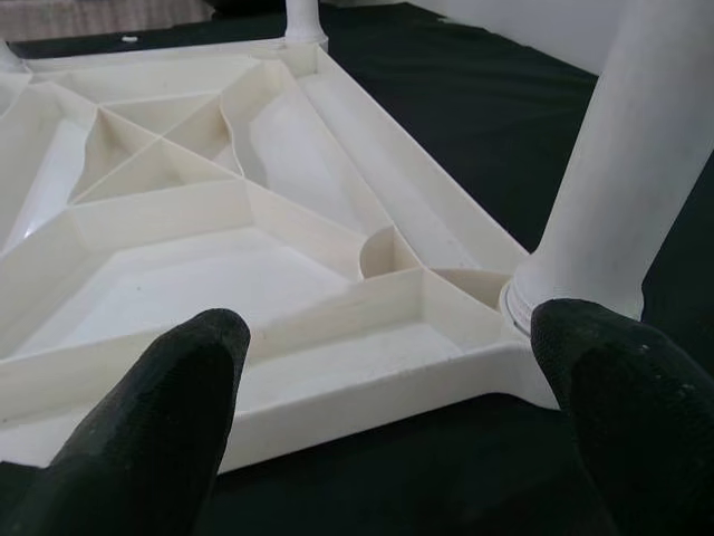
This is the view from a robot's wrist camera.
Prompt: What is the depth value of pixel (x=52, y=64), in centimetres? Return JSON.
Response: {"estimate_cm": 44.2}

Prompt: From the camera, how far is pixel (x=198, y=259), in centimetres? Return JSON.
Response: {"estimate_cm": 26.4}

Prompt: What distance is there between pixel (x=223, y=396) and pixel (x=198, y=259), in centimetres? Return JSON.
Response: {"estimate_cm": 19.5}

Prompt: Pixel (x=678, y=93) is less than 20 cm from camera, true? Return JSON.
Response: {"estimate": true}

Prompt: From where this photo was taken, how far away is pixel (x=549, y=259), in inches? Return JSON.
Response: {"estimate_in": 6.5}

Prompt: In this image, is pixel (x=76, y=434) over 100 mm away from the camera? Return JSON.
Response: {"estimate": false}

